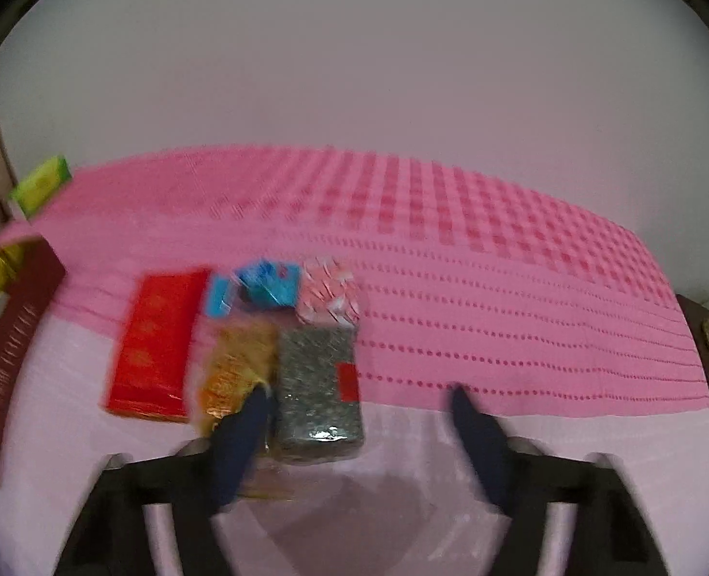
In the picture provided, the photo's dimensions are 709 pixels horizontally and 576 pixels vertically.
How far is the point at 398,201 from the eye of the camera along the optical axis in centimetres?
25.6

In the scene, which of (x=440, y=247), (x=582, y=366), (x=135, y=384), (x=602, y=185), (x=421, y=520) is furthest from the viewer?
(x=602, y=185)

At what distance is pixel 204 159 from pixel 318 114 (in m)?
0.152

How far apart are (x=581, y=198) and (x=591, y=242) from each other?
10.0 centimetres

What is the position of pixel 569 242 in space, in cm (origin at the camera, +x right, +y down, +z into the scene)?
(21.9, -5.1, 24.4)

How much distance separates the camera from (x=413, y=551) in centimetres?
9.0

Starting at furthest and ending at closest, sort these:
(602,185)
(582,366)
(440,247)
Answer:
(602,185), (440,247), (582,366)

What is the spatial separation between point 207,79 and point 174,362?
0.353m

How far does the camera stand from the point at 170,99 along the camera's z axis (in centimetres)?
29.6

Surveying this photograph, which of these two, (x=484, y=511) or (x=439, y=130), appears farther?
(x=439, y=130)

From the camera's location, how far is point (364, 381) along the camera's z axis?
5.76 inches

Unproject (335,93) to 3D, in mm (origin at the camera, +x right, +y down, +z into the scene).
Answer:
(-23, -224, 288)

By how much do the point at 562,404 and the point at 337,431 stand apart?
136 mm

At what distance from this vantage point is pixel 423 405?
139 mm

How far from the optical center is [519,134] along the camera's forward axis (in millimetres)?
276

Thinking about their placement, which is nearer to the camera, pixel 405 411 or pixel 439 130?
pixel 405 411

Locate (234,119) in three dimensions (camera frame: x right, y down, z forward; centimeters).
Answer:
(-15.6, -22.3, 32.2)

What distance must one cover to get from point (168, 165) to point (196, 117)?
7.9 centimetres

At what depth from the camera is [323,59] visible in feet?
0.844

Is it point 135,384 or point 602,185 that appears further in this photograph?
point 602,185

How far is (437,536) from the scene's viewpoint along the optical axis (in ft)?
0.309

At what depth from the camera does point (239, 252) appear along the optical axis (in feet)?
0.671

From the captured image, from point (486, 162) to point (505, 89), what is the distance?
0.098 meters
